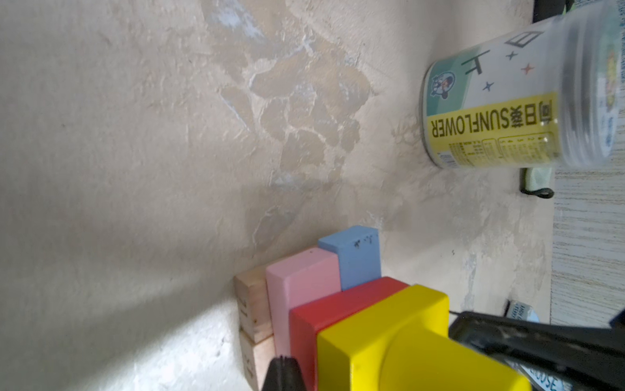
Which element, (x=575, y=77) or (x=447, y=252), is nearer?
(x=575, y=77)

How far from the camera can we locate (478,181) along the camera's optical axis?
0.284 m

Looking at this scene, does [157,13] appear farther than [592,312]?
No

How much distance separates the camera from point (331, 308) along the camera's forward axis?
10.3cm

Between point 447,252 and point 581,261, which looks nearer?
point 447,252

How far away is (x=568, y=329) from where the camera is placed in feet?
0.393

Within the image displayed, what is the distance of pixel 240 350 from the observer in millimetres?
122

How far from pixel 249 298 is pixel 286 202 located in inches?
1.85

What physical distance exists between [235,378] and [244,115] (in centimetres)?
11.4

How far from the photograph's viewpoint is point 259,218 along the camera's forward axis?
0.409ft

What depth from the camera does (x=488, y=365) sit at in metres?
0.079

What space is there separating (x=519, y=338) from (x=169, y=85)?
0.166m

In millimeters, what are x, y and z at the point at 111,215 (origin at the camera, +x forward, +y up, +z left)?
(86, -7, 71)

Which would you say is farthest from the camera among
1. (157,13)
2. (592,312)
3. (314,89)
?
(592,312)

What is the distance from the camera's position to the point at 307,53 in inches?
5.46

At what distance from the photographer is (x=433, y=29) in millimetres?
215

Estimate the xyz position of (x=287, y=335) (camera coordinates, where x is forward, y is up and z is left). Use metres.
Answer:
(0.104, -0.052, 0.011)

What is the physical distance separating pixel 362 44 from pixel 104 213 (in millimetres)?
158

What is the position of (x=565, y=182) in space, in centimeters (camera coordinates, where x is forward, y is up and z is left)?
(51.1, 2.1, -43.3)

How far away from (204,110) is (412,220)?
0.547 ft

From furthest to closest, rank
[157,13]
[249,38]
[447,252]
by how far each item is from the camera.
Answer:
[447,252] → [249,38] → [157,13]

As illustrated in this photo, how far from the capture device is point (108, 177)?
3.37 inches
